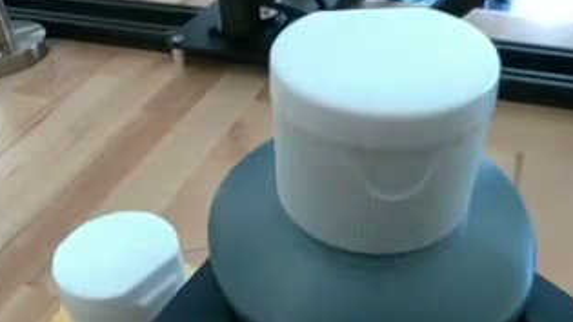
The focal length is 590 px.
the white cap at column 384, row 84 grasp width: 2.4 cm
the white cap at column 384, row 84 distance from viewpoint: 6.5 cm
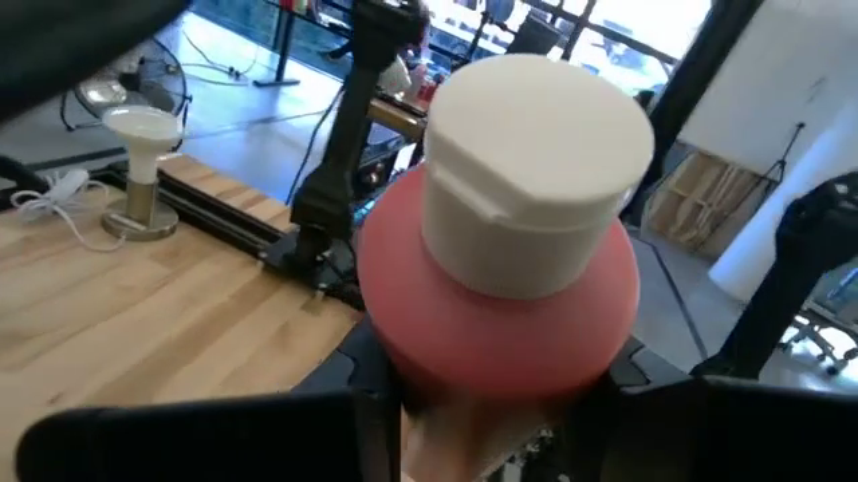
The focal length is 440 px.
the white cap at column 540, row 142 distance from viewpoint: 5.9 cm
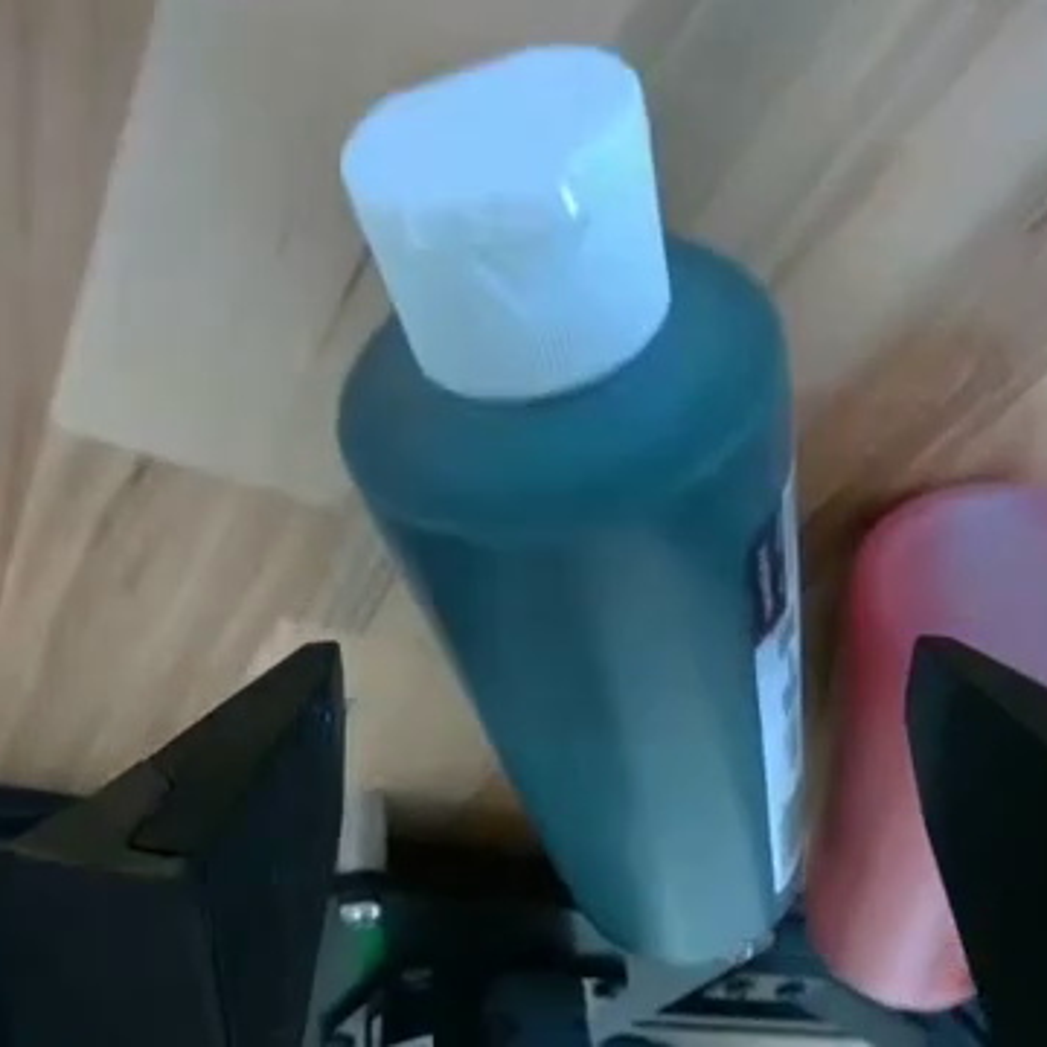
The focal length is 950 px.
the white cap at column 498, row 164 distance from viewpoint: 8.0 cm
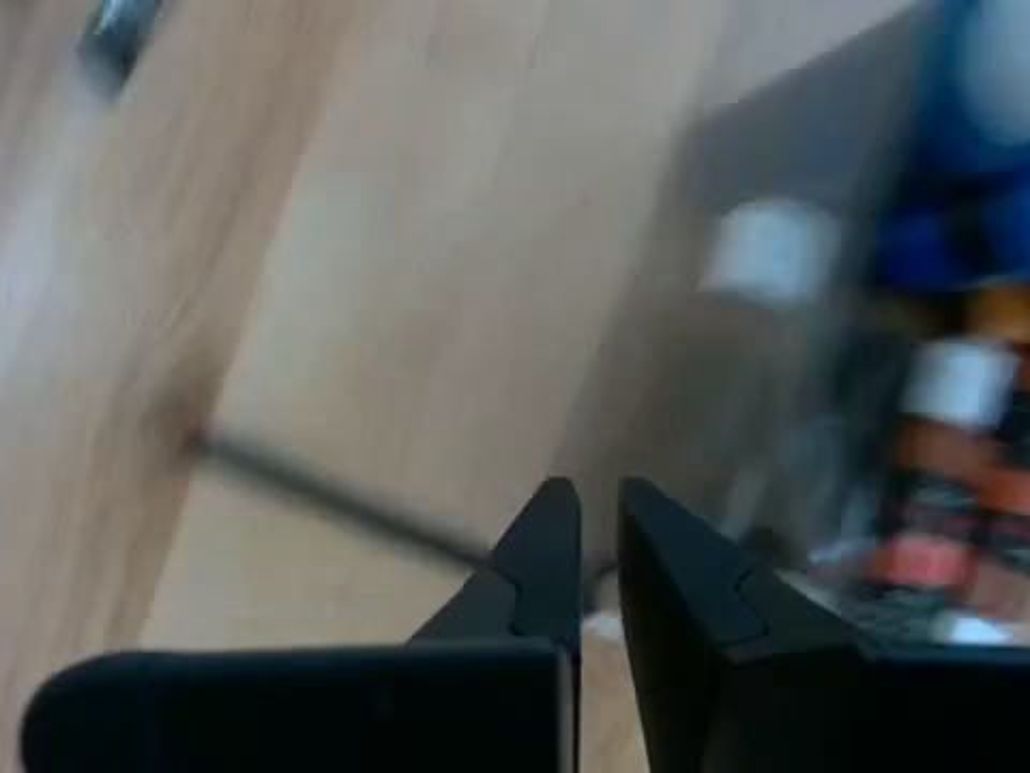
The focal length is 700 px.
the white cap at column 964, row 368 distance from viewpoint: 18.2 cm
